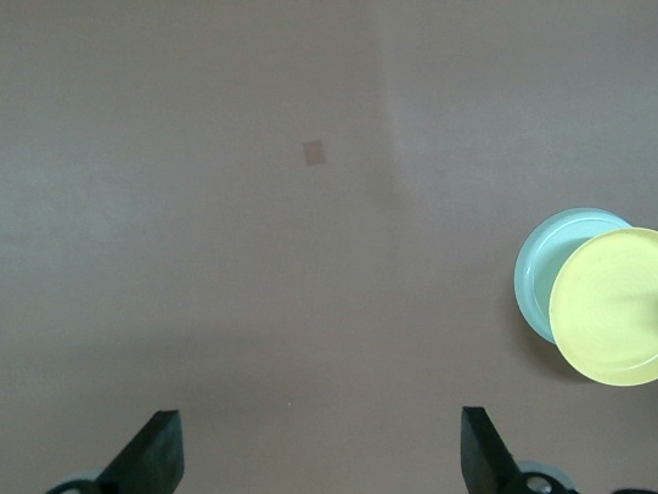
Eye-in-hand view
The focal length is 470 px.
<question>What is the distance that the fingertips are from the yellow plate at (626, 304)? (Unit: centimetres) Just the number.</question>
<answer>45.0</answer>
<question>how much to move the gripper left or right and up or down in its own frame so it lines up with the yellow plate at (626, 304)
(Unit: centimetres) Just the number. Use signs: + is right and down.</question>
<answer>(30.1, 3.7)</answer>
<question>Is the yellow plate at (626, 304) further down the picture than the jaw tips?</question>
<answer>no</answer>
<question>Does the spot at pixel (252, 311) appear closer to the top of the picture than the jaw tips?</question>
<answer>yes</answer>
